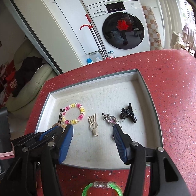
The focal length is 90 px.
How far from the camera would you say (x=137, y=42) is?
923 millimetres

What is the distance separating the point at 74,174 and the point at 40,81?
867mm

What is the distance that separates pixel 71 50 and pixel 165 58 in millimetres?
816

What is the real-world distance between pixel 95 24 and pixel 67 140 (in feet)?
3.660

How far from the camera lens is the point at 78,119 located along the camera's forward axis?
0.698 feet

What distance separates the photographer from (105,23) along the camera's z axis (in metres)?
0.781

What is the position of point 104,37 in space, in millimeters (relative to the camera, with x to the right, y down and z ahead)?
(83, -709, 927)

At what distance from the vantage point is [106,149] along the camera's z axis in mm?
156

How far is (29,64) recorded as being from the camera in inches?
36.18

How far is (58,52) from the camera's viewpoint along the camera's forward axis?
32.02 inches

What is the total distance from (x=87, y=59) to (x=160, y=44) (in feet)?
3.405

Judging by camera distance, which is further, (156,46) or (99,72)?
(156,46)

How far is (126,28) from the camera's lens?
79.7 centimetres

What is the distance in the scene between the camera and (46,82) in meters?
0.450

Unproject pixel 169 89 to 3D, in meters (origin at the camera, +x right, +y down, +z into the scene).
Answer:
(0.183, -0.024, 0.183)

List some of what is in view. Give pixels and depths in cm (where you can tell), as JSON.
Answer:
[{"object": "cream sofa", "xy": [34, 84], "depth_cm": 74.0}, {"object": "beige rabbit-ear clip", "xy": [93, 126], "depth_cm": 19.5}, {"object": "washing machine", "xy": [123, 28], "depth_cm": 81.1}, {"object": "pink-and-yellow spiral bracelet", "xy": [82, 110]}, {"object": "shallow white tray", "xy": [152, 105], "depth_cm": 14.9}, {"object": "green bangle", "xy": [99, 186]}]

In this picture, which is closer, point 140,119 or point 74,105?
point 140,119

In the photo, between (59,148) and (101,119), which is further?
(101,119)
